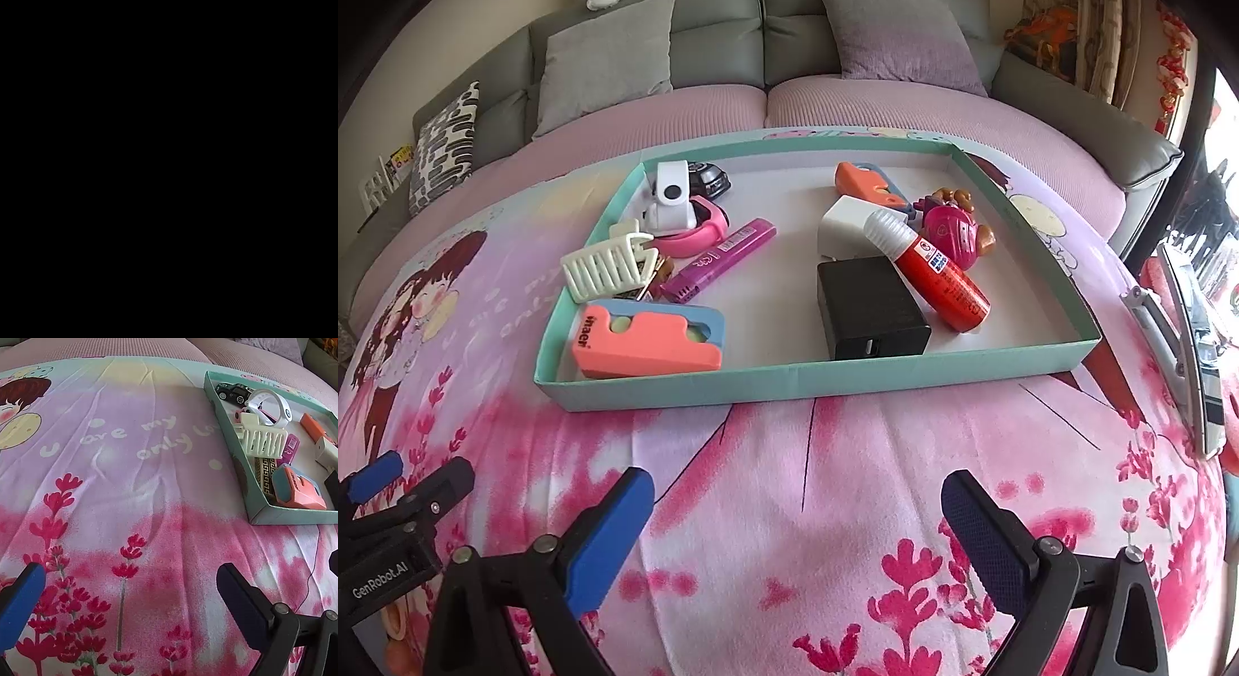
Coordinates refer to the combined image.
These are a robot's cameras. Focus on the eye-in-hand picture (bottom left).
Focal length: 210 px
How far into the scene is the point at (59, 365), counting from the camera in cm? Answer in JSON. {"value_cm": 28.9}
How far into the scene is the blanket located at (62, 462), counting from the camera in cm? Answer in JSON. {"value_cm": 16.9}
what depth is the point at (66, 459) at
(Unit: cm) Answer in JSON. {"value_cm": 17.2}
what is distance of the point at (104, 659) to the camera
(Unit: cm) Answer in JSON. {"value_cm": 9.4}
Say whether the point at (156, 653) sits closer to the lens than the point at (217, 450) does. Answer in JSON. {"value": true}
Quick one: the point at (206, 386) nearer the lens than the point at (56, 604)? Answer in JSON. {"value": false}
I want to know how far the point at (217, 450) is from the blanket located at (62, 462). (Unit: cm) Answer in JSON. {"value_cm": 15.4}
